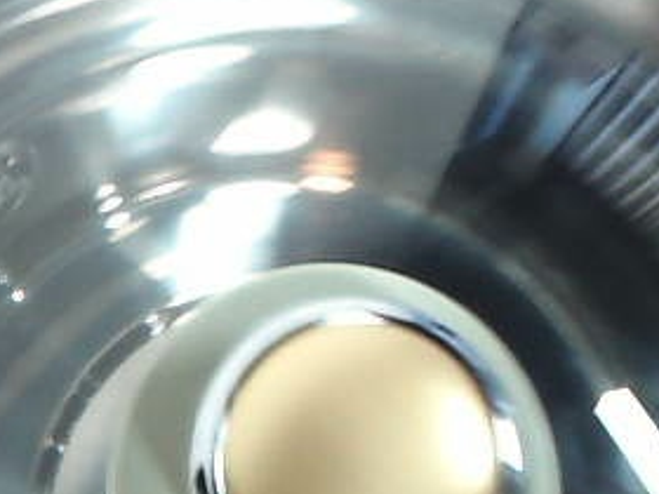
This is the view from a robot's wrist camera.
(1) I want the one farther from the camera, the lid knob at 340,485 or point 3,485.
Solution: Point 3,485.
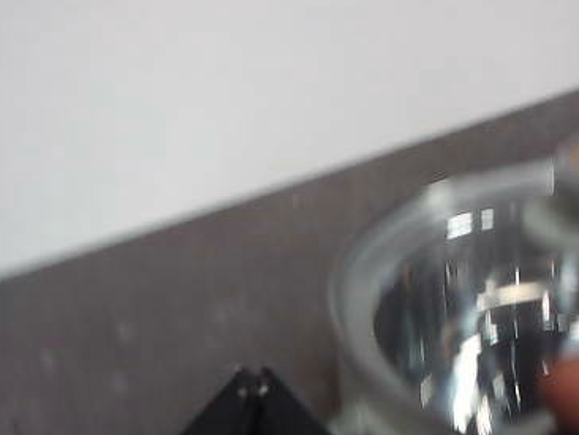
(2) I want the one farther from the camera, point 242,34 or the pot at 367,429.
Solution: Point 242,34.
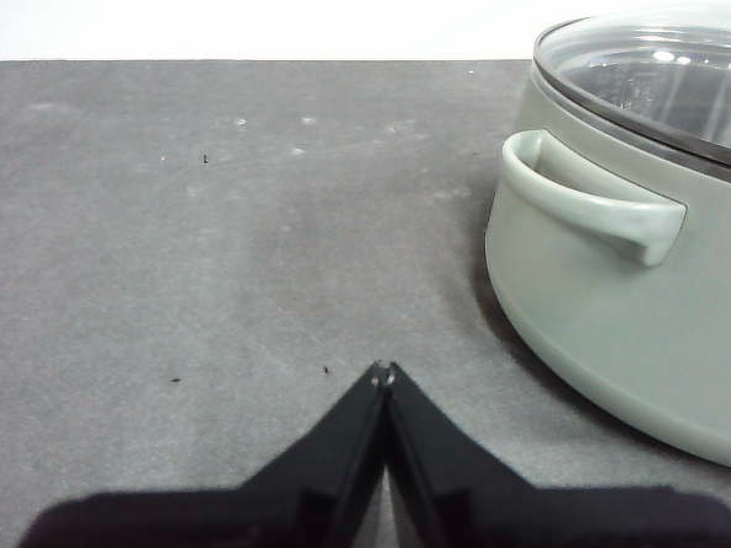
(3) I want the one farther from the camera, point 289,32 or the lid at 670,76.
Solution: Point 289,32.
